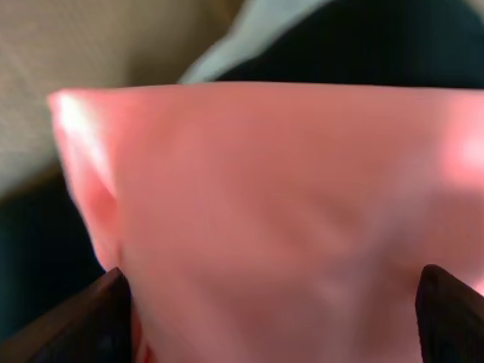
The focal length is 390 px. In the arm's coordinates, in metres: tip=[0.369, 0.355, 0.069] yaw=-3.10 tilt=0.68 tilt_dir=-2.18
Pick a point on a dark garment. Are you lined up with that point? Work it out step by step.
Dark garment: at (397, 35)
Going straight down, the gripper lands at: (190, 237)
Gap right in the image: about 0.060 m
Gap up in the image: about 0.079 m
Image right, in the arm's axes = (cos(yaw), sin(yaw)) = (cos(-3.10), sin(-3.10)) = (-0.999, -0.042)
Image up, in the arm's axes = (-sin(yaw), cos(yaw)) = (0.042, -0.999)
Move = gap right * image right + gap up * image up = 0.060 * (-0.999, -0.042) + 0.079 * (0.042, -0.999) = (-0.057, -0.081) m
New position = tip + move = (0.369, 0.355) + (-0.057, -0.081) = (0.312, 0.274) m
Length of the move = sqrt((-0.057)^2 + (-0.081)^2) = 0.099 m
Lined up (within 0.02 m)? 0.099 >= 0.02, so no
